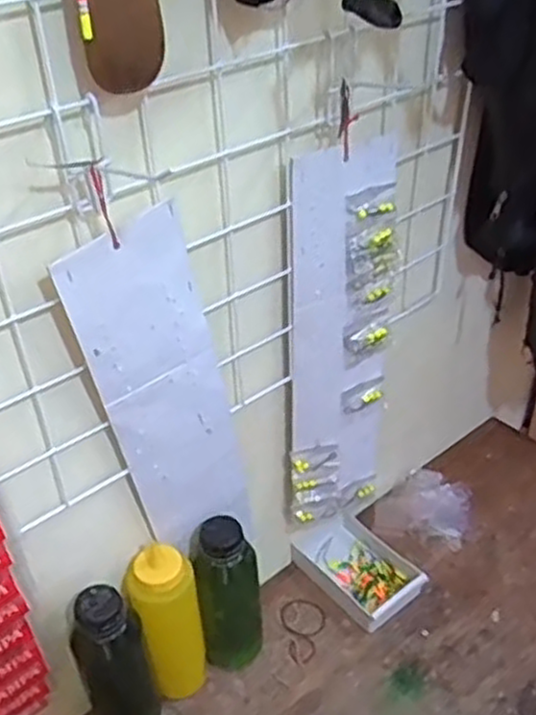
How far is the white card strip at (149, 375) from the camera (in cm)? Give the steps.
Opposite edges: (127, 226), (248, 533)
Real span ~ 26.8 cm
Span in the image = sqrt((248 - 127)**2 + (533 - 226)**2) = 330 px
Focal length ~ 760 px
Distance = focal length * real span / span in the image = 760 * 26.8 / 330 = 61.7 cm
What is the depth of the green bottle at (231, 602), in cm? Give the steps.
Opposite edges: (216, 515), (241, 669)
Real span ~ 15.6 cm
Span in the image = sqrt((241 - 216)**2 + (669 - 515)**2) = 156 px
Distance = focal length * real span / span in the image = 760 * 15.6 / 156 = 76.0 cm
